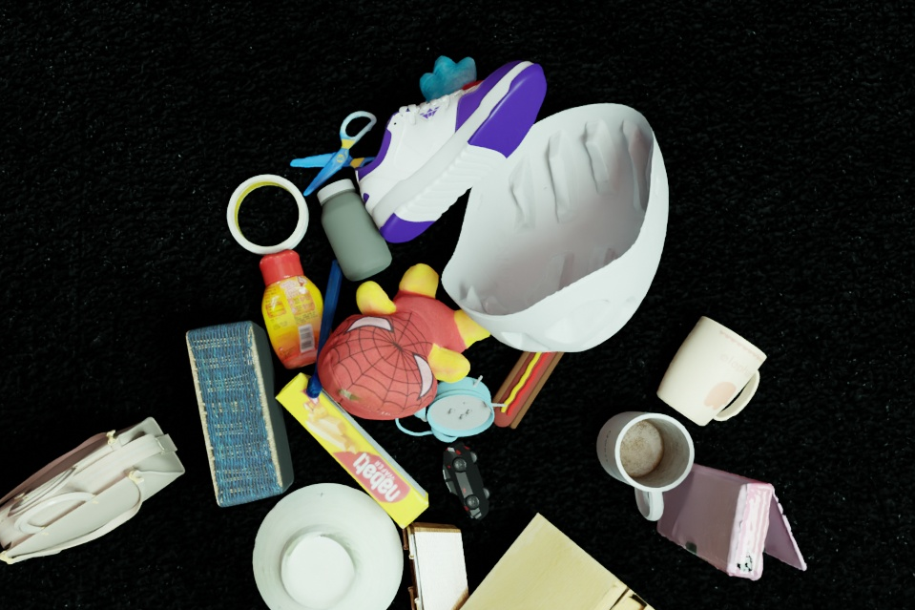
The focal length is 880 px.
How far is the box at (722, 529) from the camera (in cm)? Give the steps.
Edges: (657, 524), (806, 565)
Actual size ≈ 15.9 cm
Size in pixels = √((806 − 657)² + (565 − 524)²) = 155 px
Distance = focal length × actual size ÷ size in pixels = 880 × 15.9 ÷ 155 = 90.3 cm
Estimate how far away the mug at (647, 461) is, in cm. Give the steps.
Edges: (650, 412), (650, 521)
Actual size ≈ 12.1 cm
Size in pixels = 521 − 412 = 109 px
Distance = focal length × actual size ÷ size in pixels = 880 × 12.1 ÷ 109 = 97.7 cm
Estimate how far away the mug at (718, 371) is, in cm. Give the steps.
Edges: (741, 336), (687, 418)
Actual size ≈ 11.2 cm
Size in pixels = √((741 − 687)² + (418 − 336)²) = 98 px
Distance = focal length × actual size ÷ size in pixels = 880 × 11.2 ÷ 98 = 100.6 cm
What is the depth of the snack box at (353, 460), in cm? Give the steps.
Edges: (289, 381), (419, 515)
Actual size ≈ 20.9 cm
Size in pixels = √((419 − 289)² + (515 − 381)²) = 187 px
Distance = focal length × actual size ÷ size in pixels = 880 × 20.9 ÷ 187 = 98.4 cm
